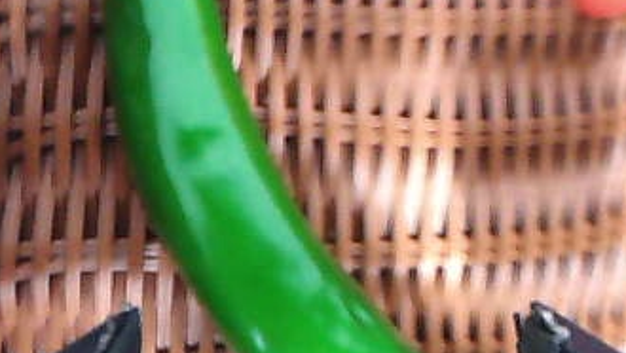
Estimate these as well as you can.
Prompt: For the glossy green pepper at (283,295), what's the left/right correction for the gripper? Measure in cm.
Response: Left by 0.7 cm.

